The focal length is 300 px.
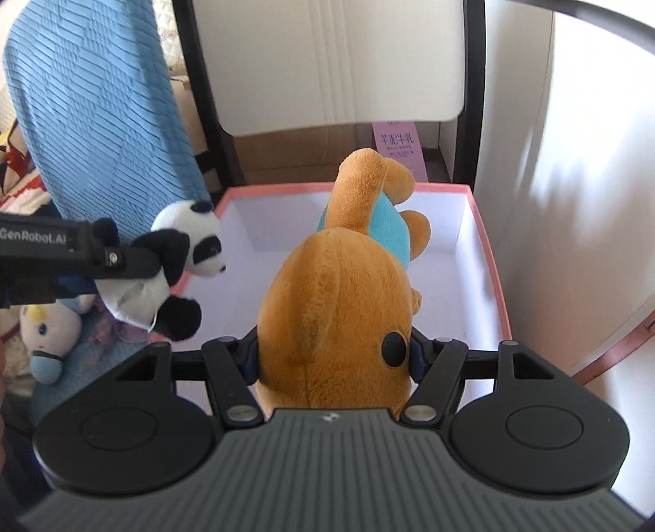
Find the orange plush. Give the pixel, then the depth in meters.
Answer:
[340,311], 0.096 meters

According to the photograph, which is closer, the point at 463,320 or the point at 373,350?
the point at 373,350

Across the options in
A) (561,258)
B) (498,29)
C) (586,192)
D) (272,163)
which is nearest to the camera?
(586,192)

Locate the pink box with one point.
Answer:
(487, 254)

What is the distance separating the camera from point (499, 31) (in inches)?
16.24

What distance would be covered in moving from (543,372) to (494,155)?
0.648 m

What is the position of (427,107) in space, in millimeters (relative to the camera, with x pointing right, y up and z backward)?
(107, 163, -303)

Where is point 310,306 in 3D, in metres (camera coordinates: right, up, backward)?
(-0.007, -0.017, -0.093)

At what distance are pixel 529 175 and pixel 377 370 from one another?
462 millimetres

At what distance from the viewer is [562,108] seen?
26.6 cm

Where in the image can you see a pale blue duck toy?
(49, 332)

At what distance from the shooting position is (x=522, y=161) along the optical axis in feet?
1.430

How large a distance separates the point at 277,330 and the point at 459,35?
0.330m

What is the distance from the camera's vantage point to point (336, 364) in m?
0.092

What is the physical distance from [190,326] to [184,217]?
0.067m

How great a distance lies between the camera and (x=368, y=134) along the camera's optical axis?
1.013 meters

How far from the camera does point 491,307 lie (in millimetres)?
255

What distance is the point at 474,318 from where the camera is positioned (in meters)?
0.314

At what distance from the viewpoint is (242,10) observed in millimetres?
232

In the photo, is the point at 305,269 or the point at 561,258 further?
the point at 561,258
